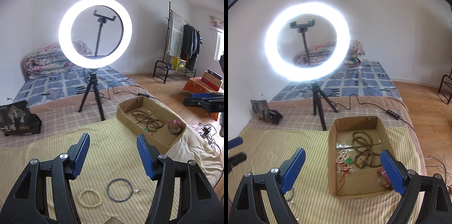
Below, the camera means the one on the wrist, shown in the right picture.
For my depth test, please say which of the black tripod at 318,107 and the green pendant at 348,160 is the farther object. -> The black tripod
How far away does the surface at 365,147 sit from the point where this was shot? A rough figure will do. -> 34 cm
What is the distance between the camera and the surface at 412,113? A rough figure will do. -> 91 cm
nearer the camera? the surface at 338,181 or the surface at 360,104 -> The surface at 338,181
